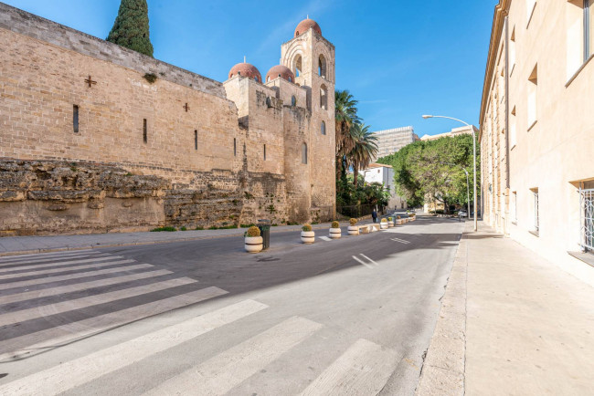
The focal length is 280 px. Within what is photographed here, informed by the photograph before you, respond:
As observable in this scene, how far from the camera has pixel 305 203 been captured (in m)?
29.8

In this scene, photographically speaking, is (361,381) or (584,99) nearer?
(361,381)

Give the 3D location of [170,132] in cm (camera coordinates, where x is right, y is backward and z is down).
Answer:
(-904, -1994, -467)

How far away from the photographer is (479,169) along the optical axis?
46531mm

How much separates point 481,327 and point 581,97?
4.92 metres

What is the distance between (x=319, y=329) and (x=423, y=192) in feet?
147

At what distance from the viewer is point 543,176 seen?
25.1 feet

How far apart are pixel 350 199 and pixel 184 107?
82.2 ft

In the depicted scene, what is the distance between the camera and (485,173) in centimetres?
2877

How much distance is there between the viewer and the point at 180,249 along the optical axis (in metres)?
10.8

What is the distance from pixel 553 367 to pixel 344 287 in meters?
3.53

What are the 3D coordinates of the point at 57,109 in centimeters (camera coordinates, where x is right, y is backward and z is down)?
(-1294, -1505, -476)

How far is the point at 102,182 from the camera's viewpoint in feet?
52.5

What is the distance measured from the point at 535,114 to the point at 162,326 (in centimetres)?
1176

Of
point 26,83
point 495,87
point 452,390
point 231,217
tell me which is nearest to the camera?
point 452,390

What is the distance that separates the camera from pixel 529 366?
2715 millimetres

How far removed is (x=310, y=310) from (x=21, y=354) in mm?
3609

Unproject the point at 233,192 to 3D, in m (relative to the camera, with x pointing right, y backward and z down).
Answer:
(-5.30, -23.27, -0.42)

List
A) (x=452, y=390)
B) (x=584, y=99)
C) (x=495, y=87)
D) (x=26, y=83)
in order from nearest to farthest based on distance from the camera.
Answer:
1. (x=452, y=390)
2. (x=584, y=99)
3. (x=26, y=83)
4. (x=495, y=87)

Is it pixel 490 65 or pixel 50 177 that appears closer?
pixel 50 177

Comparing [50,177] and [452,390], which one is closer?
[452,390]

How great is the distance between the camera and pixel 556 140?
21.4 feet

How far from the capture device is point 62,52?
15281 millimetres
